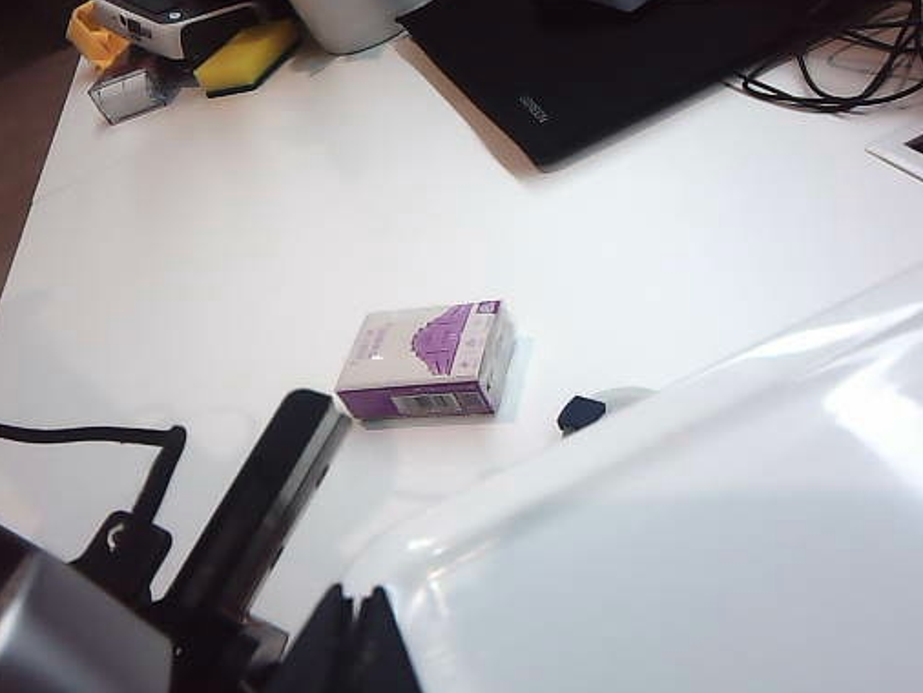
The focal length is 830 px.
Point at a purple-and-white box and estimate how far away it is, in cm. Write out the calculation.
Position in the image: (429, 360)
Opposite edges: (346, 363), (510, 356)
Span in the image = sqrt((510 - 346)^2 + (363 - 356)^2) = 164 px
Real span: about 8.0 cm
Distance from the camera = focal length * real span / span in the image = 830 * 8.0 / 164 = 40.5 cm
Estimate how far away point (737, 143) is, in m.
0.487
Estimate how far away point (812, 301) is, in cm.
37.0
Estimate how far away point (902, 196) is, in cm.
40.3
